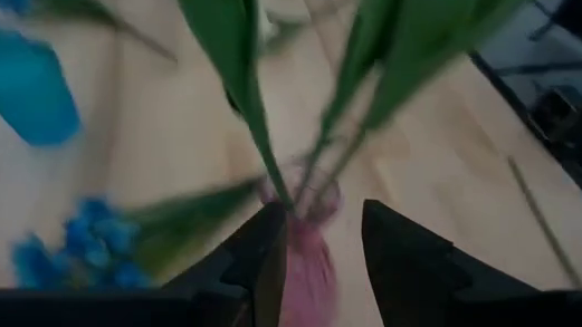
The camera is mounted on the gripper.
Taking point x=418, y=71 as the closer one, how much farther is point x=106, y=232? 166 mm
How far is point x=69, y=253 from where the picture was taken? 253 mm
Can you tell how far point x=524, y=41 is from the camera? 2095 mm
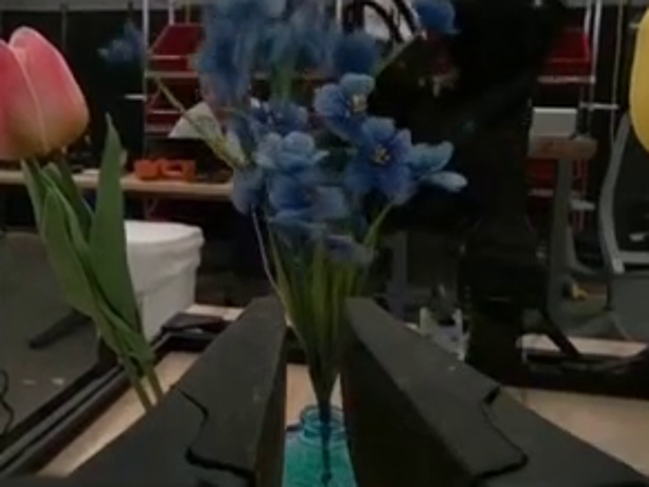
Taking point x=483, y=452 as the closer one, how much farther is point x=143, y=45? 3542 mm
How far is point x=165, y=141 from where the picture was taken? 3098 mm
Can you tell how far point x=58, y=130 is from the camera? 274 mm
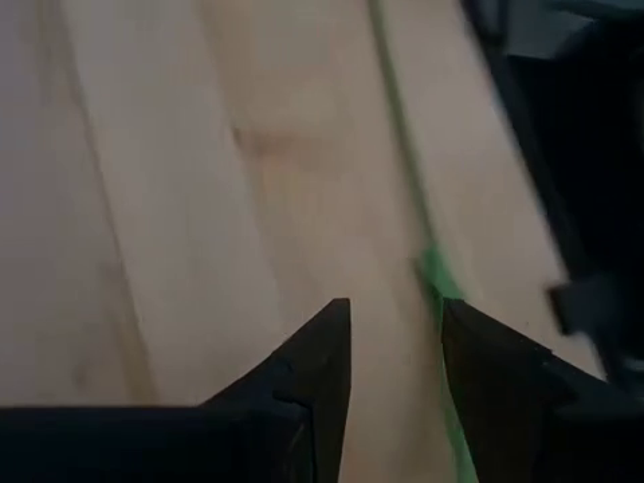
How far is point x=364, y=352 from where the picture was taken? 171 mm
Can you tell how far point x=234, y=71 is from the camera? 182 mm
